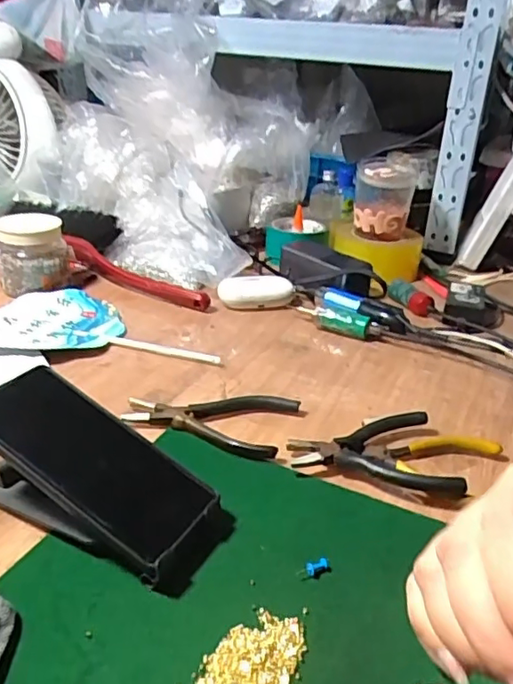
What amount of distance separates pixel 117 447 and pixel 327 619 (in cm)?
17.1

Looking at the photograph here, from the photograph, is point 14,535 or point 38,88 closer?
point 14,535

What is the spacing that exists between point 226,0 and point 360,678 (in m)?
1.039

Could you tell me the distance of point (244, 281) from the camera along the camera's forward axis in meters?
0.717

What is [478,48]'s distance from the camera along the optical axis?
2.559 feet

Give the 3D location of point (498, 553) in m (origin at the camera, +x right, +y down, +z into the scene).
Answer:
(0.063, 0.056, 0.150)

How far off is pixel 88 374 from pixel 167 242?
27.2 centimetres

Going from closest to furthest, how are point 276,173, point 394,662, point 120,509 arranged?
point 394,662 → point 120,509 → point 276,173

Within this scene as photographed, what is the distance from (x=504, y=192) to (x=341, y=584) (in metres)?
0.665

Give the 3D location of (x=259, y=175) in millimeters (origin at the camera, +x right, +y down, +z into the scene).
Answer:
(5, -266, 946)

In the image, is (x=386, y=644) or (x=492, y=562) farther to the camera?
(x=386, y=644)

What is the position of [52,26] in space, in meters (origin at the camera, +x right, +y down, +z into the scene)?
(-0.337, -0.522, 0.993)

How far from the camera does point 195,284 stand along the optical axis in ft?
2.430

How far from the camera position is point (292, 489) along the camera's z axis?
1.405 ft

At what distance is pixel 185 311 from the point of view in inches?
27.22

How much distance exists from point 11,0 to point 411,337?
843 mm

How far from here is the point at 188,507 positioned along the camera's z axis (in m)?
0.372

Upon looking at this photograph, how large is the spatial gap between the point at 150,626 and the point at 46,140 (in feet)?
2.589

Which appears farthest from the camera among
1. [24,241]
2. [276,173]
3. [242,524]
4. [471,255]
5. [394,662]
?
[276,173]

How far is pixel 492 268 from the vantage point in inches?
34.37

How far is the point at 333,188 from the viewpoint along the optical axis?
3.075 ft

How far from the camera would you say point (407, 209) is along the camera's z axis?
0.804 metres

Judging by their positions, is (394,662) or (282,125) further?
(282,125)
